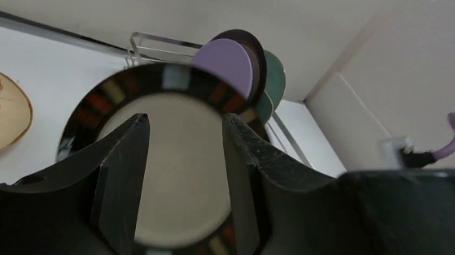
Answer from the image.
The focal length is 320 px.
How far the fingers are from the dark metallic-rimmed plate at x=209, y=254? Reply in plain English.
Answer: Around 216 millimeters, I'd say.
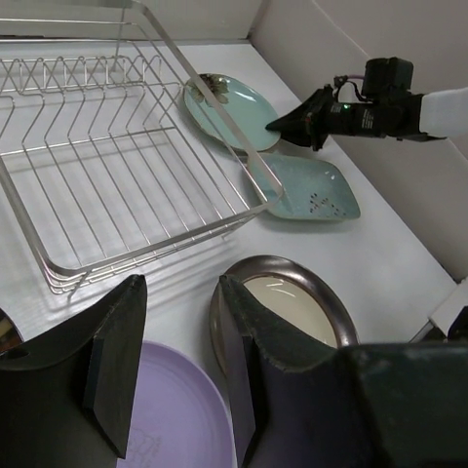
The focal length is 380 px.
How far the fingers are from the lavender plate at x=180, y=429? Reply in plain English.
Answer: Around 294 millimeters, I'd say.
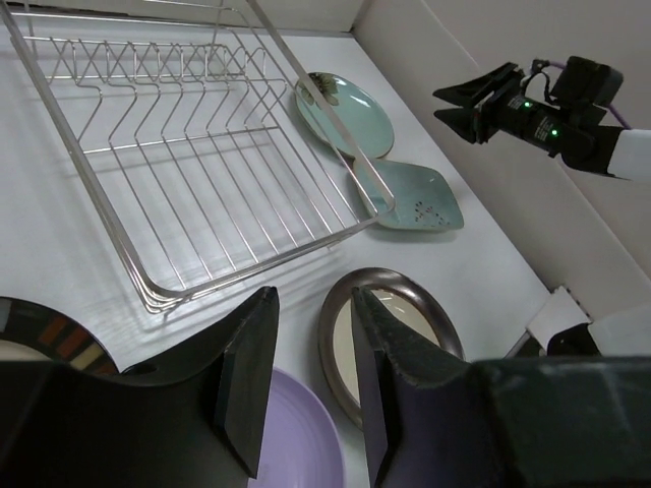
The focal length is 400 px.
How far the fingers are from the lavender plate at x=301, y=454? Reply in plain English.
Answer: Around 298 millimeters, I'd say.
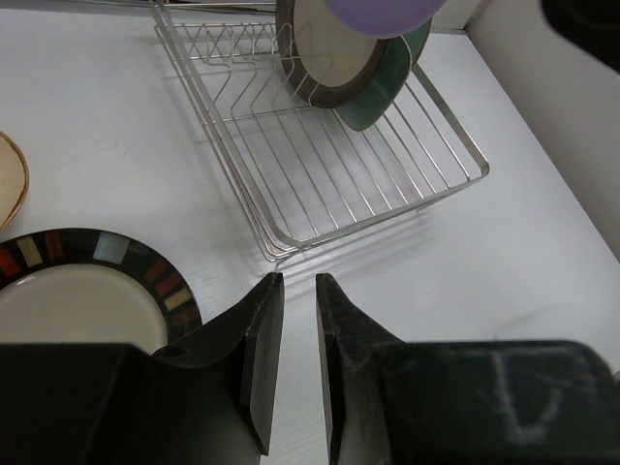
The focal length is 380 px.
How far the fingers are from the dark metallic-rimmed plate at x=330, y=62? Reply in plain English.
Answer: Around 419 millimeters, I'd say.
